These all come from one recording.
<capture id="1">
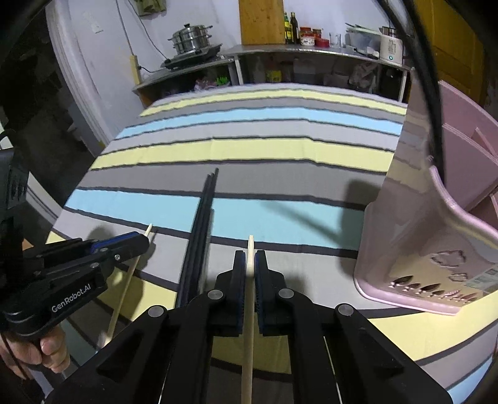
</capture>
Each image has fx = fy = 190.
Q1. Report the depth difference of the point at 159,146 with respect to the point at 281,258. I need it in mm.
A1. 138

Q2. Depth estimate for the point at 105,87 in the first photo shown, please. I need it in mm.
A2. 745

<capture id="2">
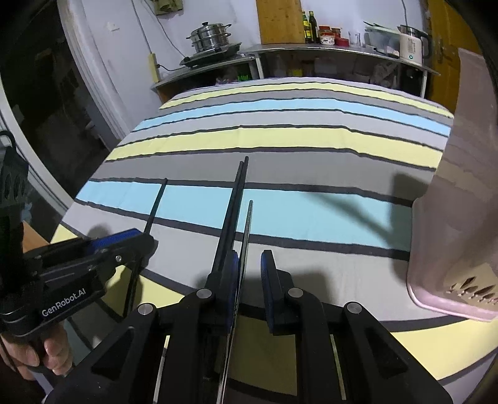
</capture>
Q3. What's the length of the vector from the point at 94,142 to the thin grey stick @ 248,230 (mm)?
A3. 3356

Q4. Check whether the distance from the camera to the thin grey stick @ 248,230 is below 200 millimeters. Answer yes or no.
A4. yes

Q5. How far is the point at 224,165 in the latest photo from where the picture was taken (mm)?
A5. 200

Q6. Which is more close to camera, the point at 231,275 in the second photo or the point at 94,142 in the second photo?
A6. point at 231,275 in the second photo

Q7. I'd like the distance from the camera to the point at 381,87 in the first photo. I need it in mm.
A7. 954

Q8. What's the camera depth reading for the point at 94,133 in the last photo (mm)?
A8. 1767

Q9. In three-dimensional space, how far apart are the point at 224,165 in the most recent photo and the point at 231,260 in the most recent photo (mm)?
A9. 119

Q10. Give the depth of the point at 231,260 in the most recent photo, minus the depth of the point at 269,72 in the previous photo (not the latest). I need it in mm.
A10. -989

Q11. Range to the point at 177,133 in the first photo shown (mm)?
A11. 305

